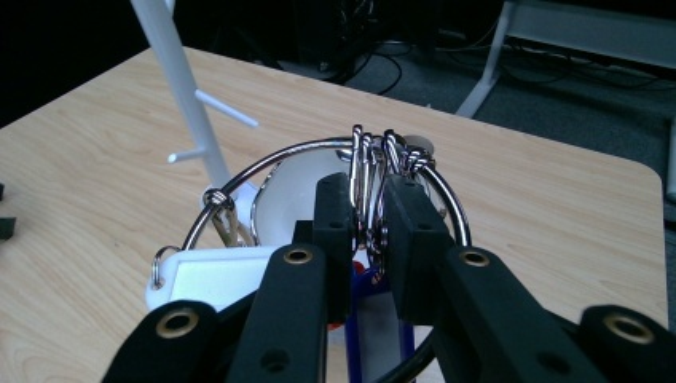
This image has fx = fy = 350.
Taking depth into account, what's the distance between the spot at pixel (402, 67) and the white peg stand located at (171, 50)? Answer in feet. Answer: ~5.5 feet
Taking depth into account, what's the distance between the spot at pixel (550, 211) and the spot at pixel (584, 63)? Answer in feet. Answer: ~5.7 feet
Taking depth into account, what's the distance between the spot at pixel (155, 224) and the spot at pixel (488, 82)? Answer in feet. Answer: ~5.1 feet
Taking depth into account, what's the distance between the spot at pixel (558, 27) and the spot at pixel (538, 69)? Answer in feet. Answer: ~1.3 feet
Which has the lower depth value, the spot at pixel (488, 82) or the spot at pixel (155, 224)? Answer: The spot at pixel (155, 224)
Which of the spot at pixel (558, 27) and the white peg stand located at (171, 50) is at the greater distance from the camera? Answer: The spot at pixel (558, 27)
